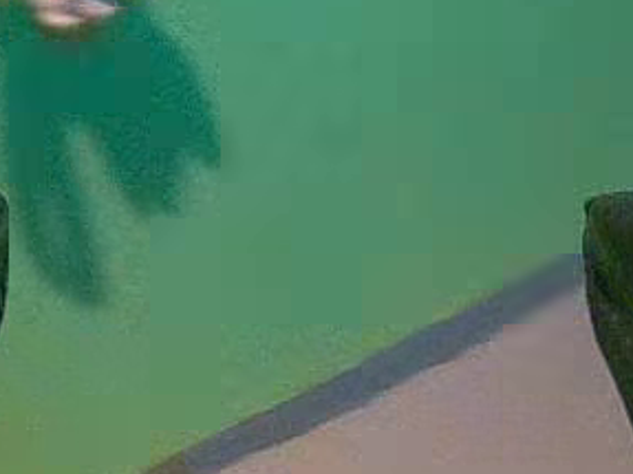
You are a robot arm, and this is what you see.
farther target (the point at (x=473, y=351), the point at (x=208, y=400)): point at (x=473, y=351)
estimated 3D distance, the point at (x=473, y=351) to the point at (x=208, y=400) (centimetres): 12.0
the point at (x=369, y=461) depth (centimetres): 37.0
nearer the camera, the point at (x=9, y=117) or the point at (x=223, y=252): point at (x=9, y=117)
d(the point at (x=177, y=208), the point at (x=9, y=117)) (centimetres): 6.0
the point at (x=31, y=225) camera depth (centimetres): 24.2
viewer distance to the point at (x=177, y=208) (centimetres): 26.4
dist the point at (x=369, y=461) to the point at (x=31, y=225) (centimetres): 18.6
